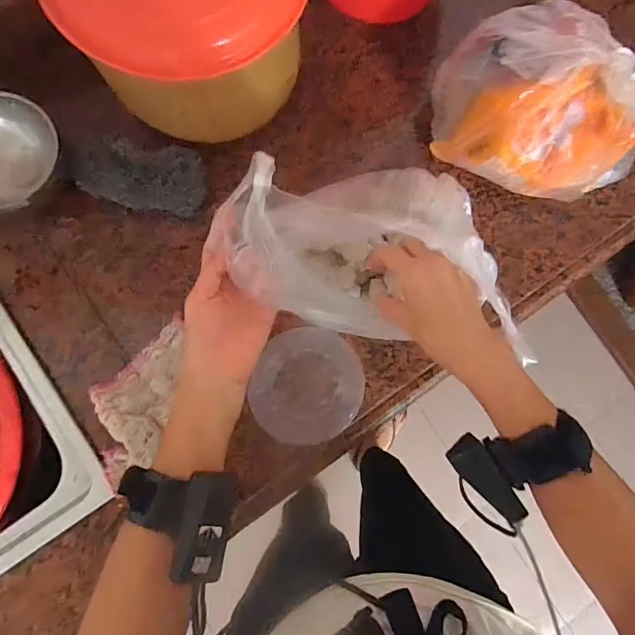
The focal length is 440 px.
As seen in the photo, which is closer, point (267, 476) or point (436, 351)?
point (436, 351)

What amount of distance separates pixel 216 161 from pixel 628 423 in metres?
1.331

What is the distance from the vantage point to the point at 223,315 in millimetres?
390

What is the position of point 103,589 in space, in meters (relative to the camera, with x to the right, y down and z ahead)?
(-0.144, 0.185, 0.328)

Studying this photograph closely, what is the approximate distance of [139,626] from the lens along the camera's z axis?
0.319 metres

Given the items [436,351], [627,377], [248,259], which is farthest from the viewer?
[627,377]

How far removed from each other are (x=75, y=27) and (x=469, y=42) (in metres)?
0.373

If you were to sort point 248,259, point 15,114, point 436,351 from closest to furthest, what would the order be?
point 436,351
point 248,259
point 15,114

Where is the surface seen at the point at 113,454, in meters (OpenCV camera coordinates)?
(-0.210, 0.142, 0.495)

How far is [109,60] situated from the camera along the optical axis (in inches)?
15.62

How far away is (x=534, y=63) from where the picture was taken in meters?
0.396

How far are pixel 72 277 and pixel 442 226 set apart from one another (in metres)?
0.413

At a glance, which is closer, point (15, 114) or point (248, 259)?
point (248, 259)

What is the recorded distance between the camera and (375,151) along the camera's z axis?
0.541 metres

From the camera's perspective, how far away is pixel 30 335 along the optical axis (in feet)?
1.675

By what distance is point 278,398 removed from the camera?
516 millimetres

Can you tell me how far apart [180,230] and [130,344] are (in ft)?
0.458

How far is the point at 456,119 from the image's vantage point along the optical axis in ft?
1.571

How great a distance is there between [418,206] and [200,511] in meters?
0.350

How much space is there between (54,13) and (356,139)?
0.315m

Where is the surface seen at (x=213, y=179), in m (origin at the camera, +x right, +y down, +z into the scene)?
(-0.119, -0.162, 0.521)

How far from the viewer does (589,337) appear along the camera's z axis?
1227 mm
